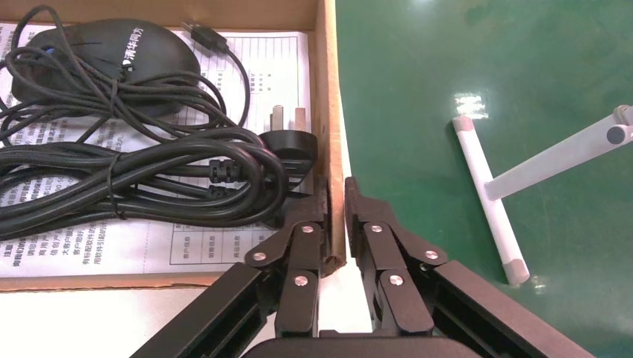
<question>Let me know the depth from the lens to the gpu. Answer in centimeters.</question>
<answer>not in the image</answer>
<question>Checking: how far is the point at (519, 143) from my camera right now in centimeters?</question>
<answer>about 31.6cm</answer>
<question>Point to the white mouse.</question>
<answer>white mouse not visible</answer>
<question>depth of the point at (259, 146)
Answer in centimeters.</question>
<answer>about 15.9cm</answer>
